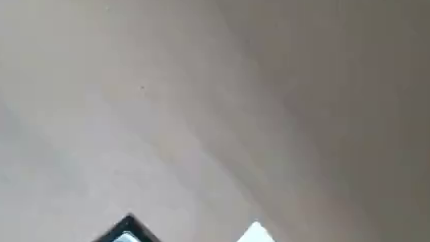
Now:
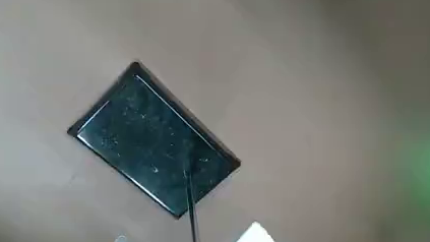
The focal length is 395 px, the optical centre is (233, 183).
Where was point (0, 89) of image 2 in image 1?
out of view
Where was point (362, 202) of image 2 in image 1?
out of view
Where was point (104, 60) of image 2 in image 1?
[97, 213]
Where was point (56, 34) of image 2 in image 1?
[53, 189]
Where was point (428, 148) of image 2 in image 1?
out of view
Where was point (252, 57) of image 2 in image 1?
[248, 220]
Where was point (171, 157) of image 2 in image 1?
out of view
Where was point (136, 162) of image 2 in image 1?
out of view
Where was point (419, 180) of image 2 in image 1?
out of view
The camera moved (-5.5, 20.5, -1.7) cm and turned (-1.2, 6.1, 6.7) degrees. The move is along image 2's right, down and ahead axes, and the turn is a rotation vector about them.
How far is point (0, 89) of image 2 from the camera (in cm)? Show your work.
Same point in image 1: out of view, so can't triangulate
Estimated depth ≈ 48.8 cm
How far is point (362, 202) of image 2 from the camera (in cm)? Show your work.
Same point in image 1: out of view, so can't triangulate
Estimated depth ≈ 67.3 cm
